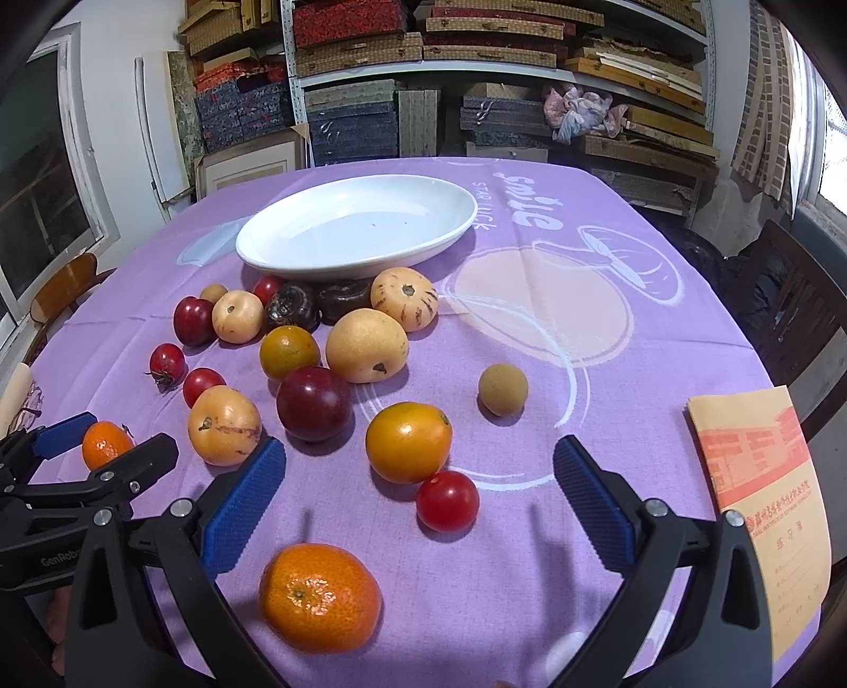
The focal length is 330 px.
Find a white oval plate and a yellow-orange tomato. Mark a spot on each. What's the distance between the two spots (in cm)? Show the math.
White oval plate: pixel (354, 228), depth ≈ 34.5 cm
Yellow-orange tomato: pixel (410, 435), depth ≈ 13.5 cm
Gap in the image plane ≈ 18.6 cm
Depth gap = 34.5 - 13.5 = 21.0 cm
Total distance = sqrt(gap in the image plane^2 + depth gap^2) = sqrt(18.6^2 + 21.0^2) = 28.1 cm
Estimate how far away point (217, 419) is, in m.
0.141
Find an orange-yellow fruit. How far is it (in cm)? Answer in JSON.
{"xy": [318, 596], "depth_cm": 8.2}
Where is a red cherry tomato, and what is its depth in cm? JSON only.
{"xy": [448, 498], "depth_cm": 12.4}
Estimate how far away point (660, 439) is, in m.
0.153
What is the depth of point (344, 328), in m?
0.174
